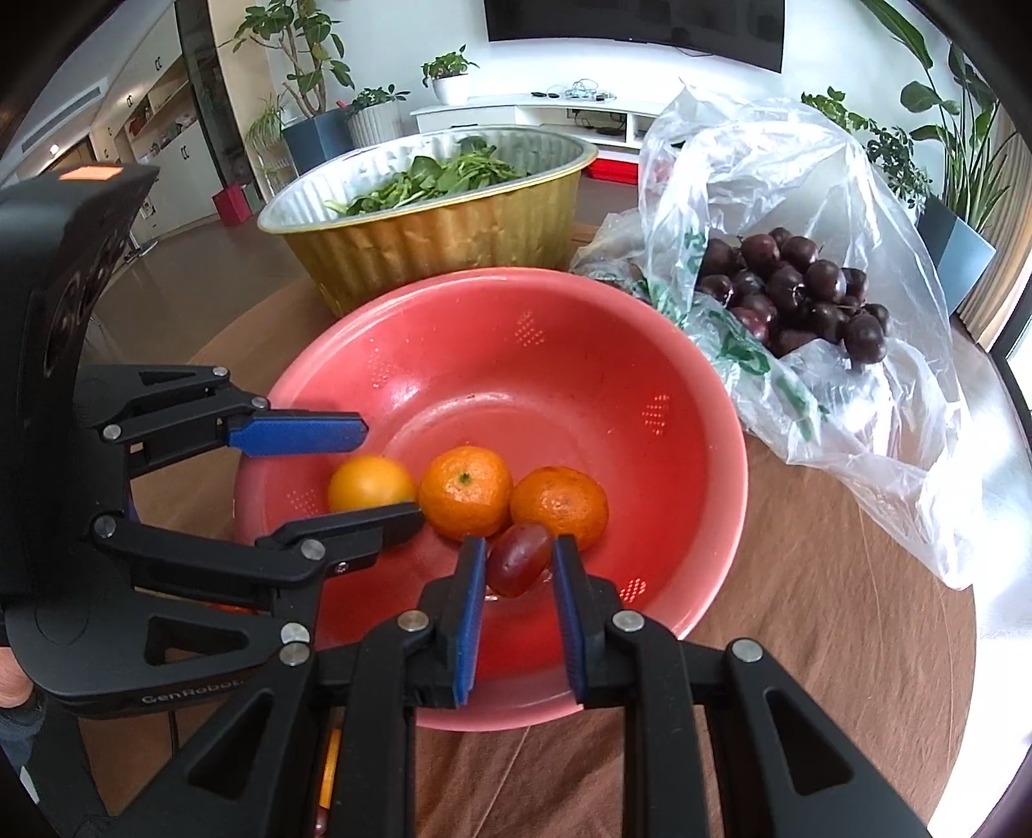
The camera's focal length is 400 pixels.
### Say which is nearer to the lens: the small dark red grape-like fruit at (520, 558) or the yellow-orange fruit at (369, 484).
a. the small dark red grape-like fruit b. the yellow-orange fruit
a

### camera to the red colander bowl distance pls
a. 7 inches b. 4 inches
a

### How long does the small dark red grape-like fruit at (520, 558) measure from end to end (inches)? A rough figure will do.
1 inch

### Could a parallel gripper set to 0.3 inches close around the small dark red grape-like fruit at (520, 558)?
a. No b. Yes
a

